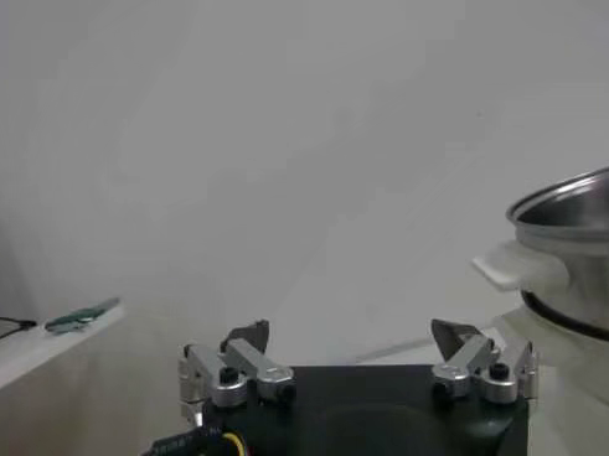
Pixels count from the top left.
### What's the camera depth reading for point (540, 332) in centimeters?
29.0 centimeters

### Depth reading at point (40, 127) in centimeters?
69.9 centimeters

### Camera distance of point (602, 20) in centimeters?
54.4 centimeters

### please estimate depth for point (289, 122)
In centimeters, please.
63.4 centimeters

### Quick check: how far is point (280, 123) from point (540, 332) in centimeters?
47.1 centimeters

